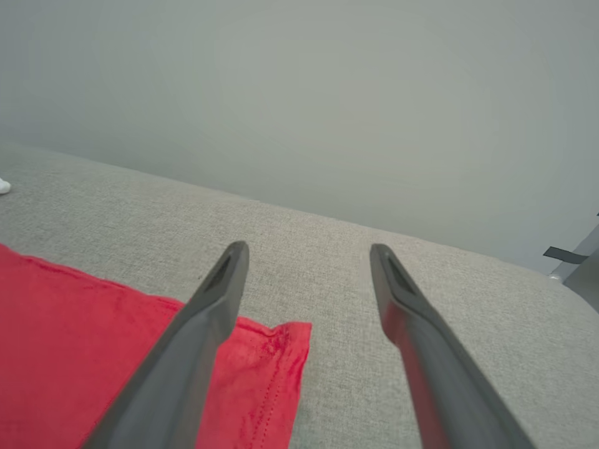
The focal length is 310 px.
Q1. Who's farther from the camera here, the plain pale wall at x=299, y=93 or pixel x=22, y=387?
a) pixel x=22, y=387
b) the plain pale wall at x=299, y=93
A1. b

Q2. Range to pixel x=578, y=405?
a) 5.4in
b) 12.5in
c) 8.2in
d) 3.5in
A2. c

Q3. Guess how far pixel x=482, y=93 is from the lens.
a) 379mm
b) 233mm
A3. a

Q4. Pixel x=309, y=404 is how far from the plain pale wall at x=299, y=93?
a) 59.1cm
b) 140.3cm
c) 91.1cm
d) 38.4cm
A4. d

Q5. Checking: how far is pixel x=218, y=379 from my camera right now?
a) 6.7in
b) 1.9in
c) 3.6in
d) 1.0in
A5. a

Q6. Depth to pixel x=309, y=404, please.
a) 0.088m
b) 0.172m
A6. b

